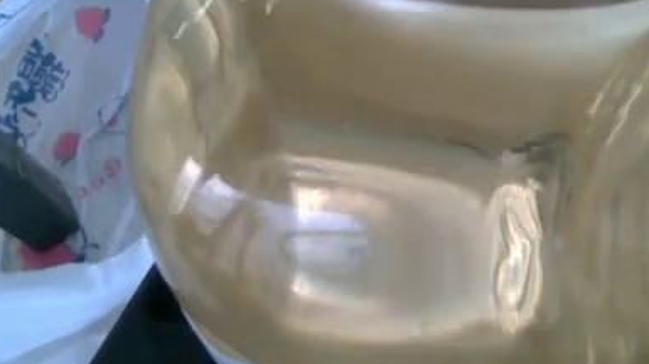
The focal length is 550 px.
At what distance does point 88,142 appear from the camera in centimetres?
45.6

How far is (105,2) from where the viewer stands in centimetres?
46.0

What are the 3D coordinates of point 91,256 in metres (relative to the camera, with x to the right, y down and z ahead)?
(-0.168, 0.054, 0.407)

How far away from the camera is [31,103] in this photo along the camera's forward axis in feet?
1.440

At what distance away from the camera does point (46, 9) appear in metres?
0.433

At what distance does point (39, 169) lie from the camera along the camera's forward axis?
1.367ft

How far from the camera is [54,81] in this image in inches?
17.70

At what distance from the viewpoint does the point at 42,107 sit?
17.49 inches

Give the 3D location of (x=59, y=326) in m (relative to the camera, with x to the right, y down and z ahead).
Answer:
(-0.154, 0.084, 0.328)

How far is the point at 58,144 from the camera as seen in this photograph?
1.487 feet

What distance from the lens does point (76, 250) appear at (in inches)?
16.23
